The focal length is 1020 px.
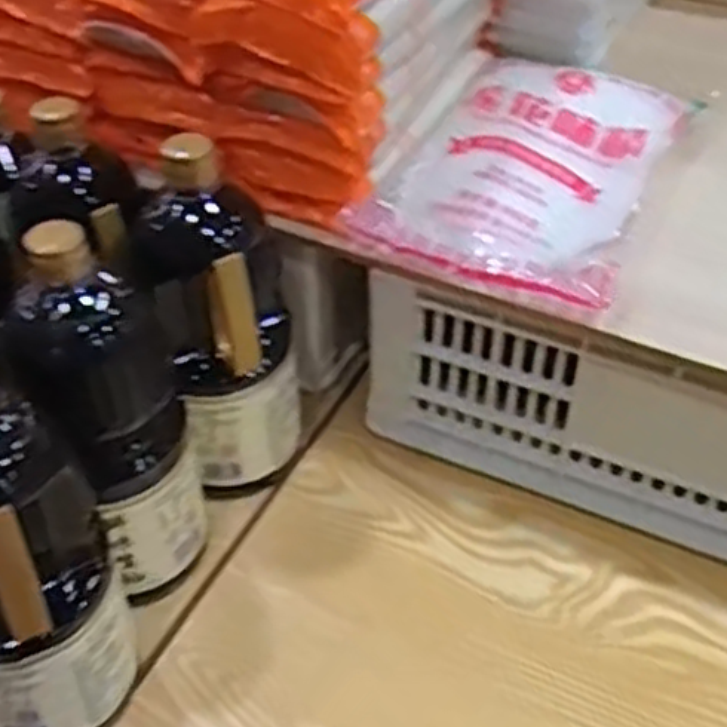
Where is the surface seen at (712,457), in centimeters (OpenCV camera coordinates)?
(23.7, 6.3, 71.2)

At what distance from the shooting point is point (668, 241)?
0.707 metres

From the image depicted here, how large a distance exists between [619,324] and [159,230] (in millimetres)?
306

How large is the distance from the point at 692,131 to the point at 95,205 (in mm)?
452

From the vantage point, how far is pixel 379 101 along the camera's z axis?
679mm

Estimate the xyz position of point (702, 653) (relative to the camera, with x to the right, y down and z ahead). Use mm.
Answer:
(227, 193, 710)

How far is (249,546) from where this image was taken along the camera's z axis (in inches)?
30.05

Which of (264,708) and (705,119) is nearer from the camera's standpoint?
(264,708)

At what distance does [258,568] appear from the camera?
0.752m

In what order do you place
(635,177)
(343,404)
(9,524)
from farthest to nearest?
(343,404) → (635,177) → (9,524)

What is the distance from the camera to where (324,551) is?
0.759 metres

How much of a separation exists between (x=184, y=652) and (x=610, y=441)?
1.087ft

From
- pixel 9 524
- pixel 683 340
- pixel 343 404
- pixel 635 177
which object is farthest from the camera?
pixel 343 404

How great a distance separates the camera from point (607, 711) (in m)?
0.677

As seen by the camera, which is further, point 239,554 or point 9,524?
point 239,554

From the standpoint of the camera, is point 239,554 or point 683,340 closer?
point 683,340

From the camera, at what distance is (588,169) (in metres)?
0.739

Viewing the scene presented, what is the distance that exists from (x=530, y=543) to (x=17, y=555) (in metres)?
0.385

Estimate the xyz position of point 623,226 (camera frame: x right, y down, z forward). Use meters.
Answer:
(0.181, -0.096, 0.715)

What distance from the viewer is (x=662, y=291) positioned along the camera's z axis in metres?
0.676

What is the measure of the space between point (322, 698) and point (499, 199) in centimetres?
35.6

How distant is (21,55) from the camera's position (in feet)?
2.553

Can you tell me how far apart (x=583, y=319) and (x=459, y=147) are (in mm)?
165
